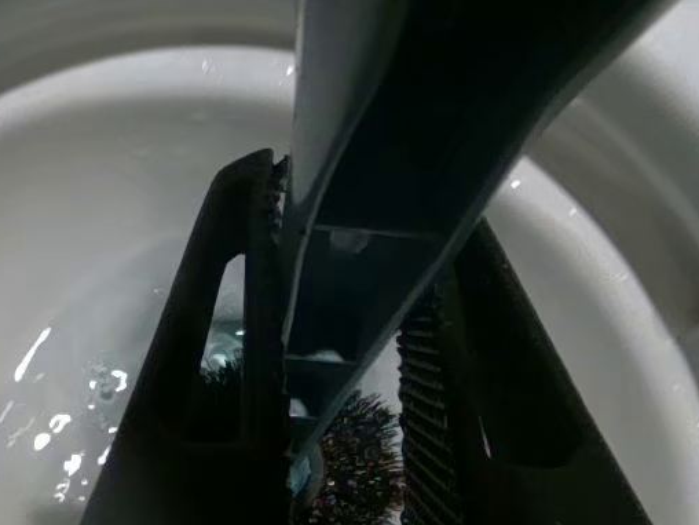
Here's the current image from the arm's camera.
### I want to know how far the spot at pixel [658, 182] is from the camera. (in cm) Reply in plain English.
Somewhere near 25.0 centimetres.

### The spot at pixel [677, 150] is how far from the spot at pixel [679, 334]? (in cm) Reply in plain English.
It's about 5.2 centimetres.

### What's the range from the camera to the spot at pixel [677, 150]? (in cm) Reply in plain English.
Estimated at 24.3 centimetres.

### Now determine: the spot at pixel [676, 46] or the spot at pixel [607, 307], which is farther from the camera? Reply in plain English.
The spot at pixel [607, 307] sits farther back.

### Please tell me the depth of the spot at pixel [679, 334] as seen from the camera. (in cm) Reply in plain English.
Roughly 25.7 centimetres.

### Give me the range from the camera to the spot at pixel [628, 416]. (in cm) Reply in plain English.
The spot at pixel [628, 416] sits about 25.9 centimetres away.

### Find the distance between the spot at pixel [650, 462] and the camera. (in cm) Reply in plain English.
The camera is 25.3 centimetres from the spot at pixel [650, 462].

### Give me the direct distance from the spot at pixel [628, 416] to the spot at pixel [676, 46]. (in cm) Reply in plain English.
About 10.2 centimetres, straight-line.

